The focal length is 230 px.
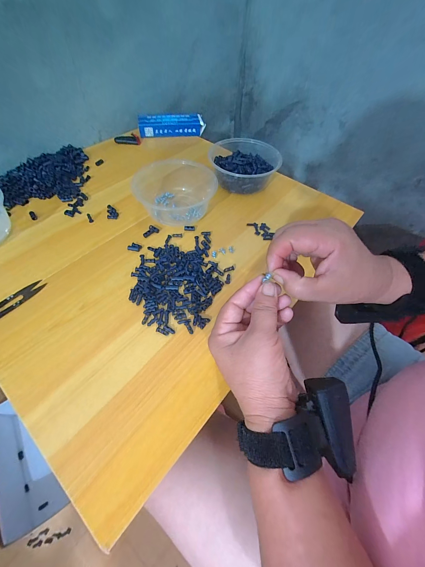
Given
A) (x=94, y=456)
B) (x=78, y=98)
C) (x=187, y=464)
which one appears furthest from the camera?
(x=78, y=98)

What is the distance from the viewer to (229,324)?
0.214 metres

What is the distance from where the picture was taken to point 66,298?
1.032 ft

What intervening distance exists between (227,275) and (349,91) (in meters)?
0.720

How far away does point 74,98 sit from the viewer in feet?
1.575

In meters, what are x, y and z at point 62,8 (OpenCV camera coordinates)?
(-0.260, -0.475, 0.395)

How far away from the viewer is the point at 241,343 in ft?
0.639

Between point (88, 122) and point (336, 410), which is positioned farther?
point (88, 122)

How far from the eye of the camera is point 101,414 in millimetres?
242

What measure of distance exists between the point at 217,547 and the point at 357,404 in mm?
230

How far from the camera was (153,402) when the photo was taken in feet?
0.817

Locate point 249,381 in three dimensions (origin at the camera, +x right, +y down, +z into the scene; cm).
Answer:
(2.9, 7.7, 18.0)

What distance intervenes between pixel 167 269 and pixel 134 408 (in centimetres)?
18.6

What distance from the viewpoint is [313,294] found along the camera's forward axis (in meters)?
0.203

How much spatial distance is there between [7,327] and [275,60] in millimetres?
981

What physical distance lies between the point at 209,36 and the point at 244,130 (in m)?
0.299

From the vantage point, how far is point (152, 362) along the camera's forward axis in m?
0.273

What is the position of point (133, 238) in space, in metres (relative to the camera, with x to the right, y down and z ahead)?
(-0.132, -0.075, 0.383)

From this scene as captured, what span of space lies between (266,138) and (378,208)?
0.469 metres

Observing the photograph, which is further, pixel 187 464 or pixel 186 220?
pixel 186 220

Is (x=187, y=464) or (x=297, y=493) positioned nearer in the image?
(x=297, y=493)

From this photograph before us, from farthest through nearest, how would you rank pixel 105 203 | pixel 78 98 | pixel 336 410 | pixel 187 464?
pixel 78 98, pixel 105 203, pixel 187 464, pixel 336 410

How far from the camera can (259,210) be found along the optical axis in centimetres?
44.9
